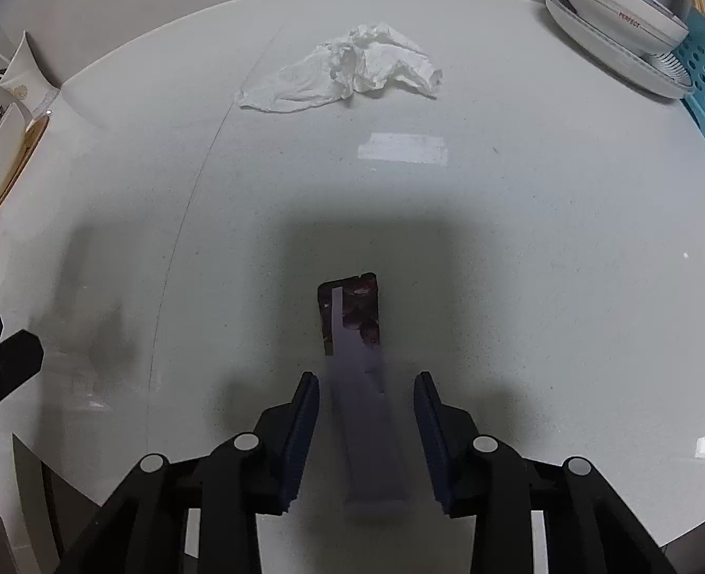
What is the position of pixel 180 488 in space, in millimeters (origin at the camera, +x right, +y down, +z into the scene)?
(-44, 49, 61)

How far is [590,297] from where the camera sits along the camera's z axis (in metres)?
0.127

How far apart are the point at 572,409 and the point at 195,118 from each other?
0.956ft

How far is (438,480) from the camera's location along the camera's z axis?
71 millimetres

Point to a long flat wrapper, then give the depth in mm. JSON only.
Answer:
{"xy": [362, 371], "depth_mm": 123}

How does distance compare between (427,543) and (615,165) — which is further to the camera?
(615,165)

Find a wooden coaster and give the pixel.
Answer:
(16,166)

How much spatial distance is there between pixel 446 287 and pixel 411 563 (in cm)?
12.6

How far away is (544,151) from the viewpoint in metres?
0.155

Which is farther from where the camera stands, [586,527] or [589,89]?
[589,89]

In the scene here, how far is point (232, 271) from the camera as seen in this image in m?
0.150

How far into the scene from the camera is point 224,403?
13.1cm

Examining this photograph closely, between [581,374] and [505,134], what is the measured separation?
13.9 cm

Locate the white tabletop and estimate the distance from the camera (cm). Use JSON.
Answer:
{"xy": [545, 287], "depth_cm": 13.1}

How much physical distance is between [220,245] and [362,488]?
13.1 centimetres

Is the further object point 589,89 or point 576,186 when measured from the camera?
point 589,89

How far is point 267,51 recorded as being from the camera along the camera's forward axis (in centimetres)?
21.4

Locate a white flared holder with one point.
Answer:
[22, 75]

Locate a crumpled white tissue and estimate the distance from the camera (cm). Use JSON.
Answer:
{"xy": [351, 69], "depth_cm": 17.0}

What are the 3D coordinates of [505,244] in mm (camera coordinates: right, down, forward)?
(72, -21, 139)

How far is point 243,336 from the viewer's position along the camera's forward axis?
139 millimetres

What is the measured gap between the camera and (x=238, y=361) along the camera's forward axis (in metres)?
0.136
